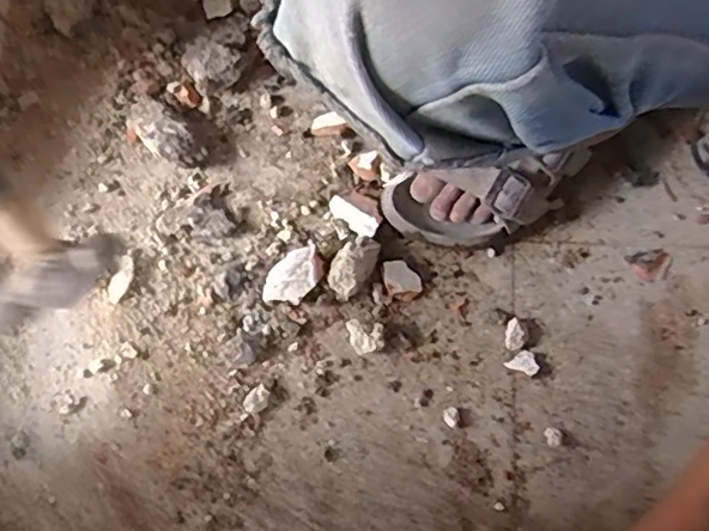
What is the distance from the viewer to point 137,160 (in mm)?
625

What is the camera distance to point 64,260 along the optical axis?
0.44 m

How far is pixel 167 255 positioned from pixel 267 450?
19.6 cm

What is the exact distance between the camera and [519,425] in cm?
57.8

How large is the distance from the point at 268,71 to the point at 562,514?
1.563 feet

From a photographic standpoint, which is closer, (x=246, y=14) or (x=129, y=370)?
(x=129, y=370)

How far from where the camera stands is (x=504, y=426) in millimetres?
577

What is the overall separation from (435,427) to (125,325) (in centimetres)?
28.7

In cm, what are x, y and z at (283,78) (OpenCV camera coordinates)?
(-6.8, -17.8, 63.5)

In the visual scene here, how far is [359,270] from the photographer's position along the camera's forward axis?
585mm

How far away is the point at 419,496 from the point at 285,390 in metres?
0.14

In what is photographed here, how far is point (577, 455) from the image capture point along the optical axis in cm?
56.8

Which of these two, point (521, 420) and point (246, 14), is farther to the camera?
point (246, 14)

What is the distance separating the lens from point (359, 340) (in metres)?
0.58

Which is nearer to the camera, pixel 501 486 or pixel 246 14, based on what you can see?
pixel 501 486

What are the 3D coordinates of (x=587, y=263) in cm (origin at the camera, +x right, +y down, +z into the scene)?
(21.1, -0.2, 60.4)

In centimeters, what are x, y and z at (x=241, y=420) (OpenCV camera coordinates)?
(-9.8, 13.4, 57.6)

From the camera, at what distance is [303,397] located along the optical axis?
581mm

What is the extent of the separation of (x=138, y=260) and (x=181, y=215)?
0.182ft

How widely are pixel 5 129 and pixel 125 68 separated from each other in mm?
125

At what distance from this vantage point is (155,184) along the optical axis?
62.0cm
